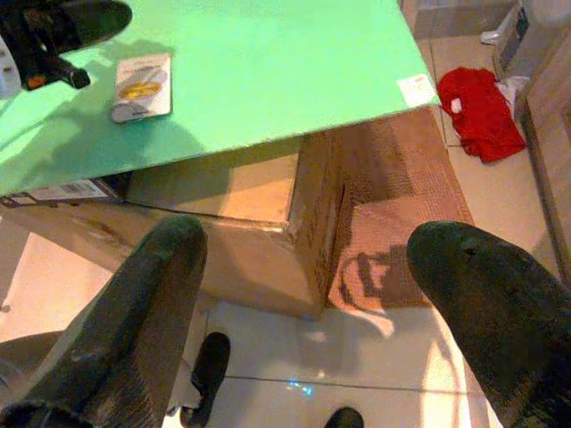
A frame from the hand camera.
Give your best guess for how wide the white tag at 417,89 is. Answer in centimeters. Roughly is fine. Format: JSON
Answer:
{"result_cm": 2}
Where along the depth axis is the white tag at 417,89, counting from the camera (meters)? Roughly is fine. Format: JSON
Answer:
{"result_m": 0.28}
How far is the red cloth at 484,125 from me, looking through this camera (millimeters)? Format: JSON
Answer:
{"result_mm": 791}
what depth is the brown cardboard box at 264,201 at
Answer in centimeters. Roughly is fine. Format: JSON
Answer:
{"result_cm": 31}
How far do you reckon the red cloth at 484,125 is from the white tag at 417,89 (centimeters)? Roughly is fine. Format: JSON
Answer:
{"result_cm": 63}
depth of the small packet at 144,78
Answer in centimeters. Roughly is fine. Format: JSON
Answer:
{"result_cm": 33}
